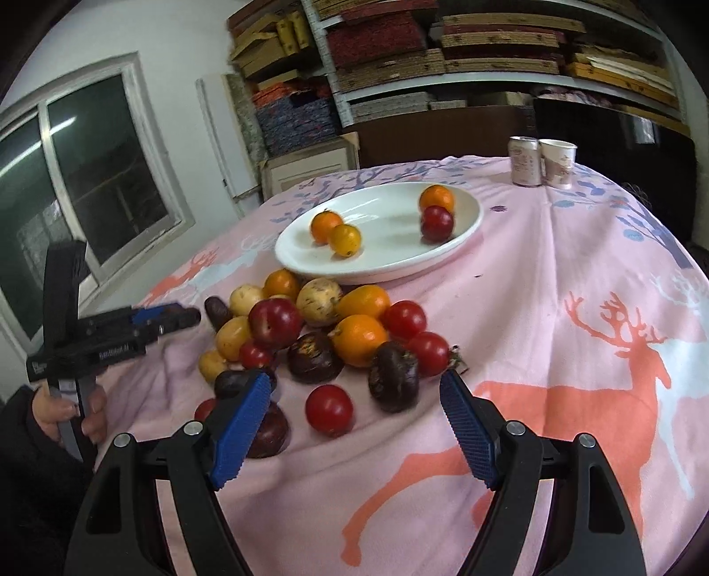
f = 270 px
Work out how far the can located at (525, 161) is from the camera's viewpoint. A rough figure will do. 367 mm
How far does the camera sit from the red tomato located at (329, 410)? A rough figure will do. 142 mm
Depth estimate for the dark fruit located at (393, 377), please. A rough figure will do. 141 mm
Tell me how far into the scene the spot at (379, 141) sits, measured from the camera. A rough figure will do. 1174 mm
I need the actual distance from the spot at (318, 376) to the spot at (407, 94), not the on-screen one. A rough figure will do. 1364 mm
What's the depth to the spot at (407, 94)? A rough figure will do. 1015 mm
